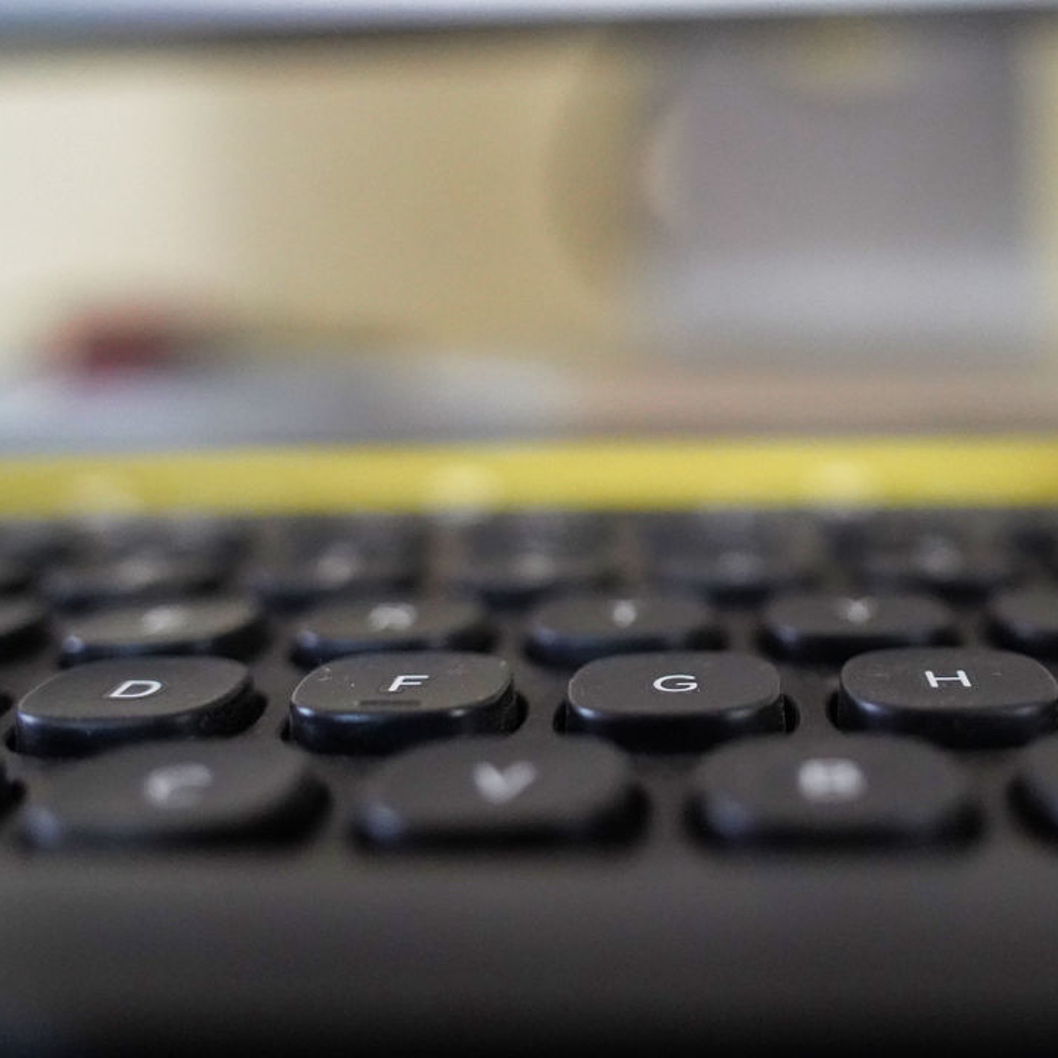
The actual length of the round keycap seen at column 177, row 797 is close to 1.6 centimeters.
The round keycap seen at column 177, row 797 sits 7.5 centimeters from the camera.
